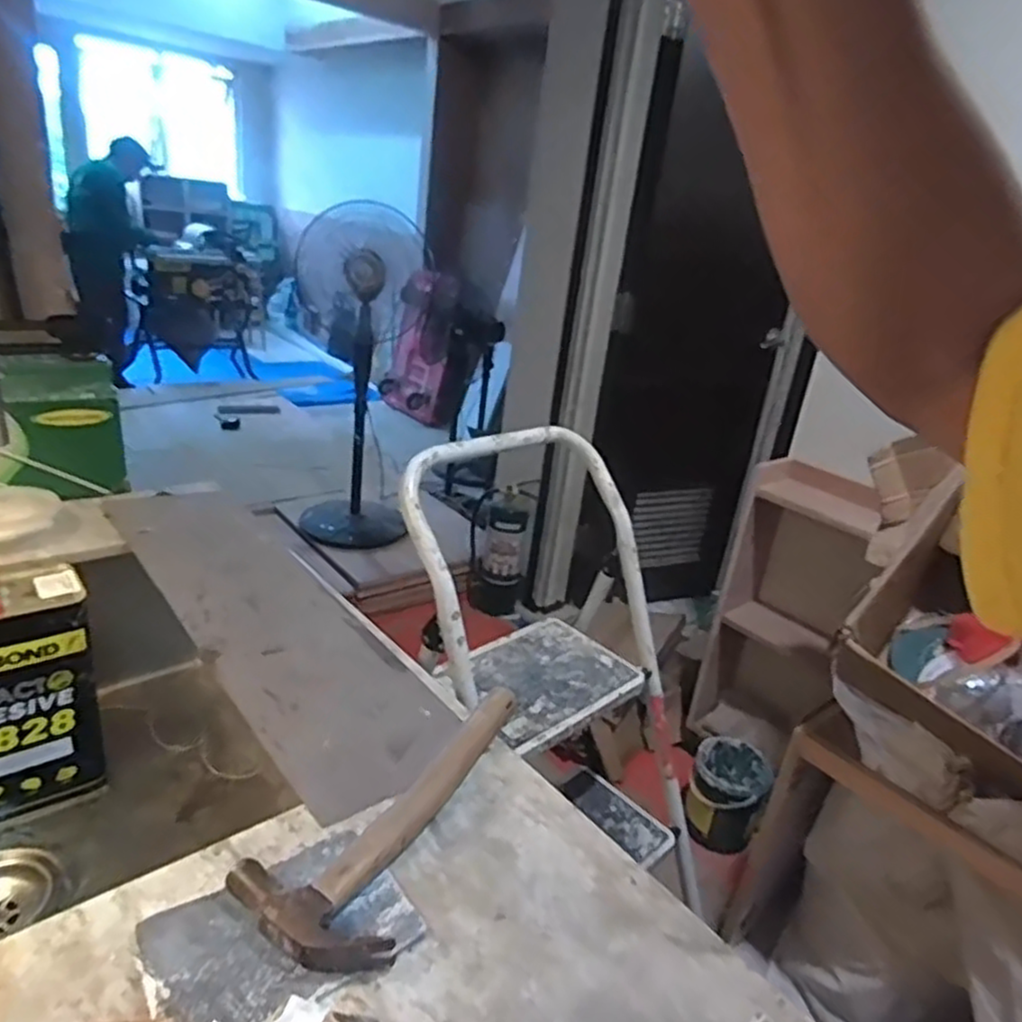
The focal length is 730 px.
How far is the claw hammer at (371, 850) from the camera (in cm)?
54.5
